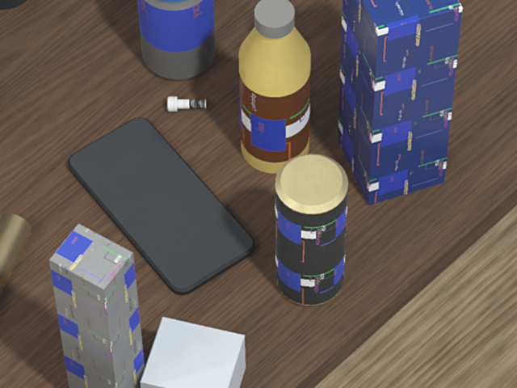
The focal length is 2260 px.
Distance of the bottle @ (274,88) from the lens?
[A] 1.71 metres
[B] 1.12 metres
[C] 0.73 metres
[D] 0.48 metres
[A]
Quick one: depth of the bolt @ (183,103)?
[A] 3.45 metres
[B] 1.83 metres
[B]
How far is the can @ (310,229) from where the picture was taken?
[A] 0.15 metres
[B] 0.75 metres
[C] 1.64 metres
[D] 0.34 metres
[C]
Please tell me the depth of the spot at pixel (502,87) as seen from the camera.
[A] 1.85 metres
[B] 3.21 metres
[A]
